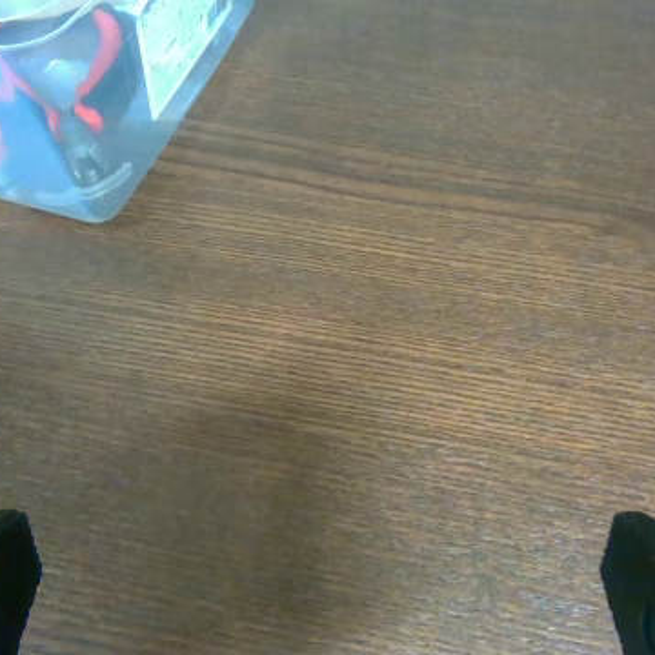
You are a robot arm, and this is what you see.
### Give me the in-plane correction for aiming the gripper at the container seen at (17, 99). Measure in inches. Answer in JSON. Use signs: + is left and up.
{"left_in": 3.8, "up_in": 2.3}

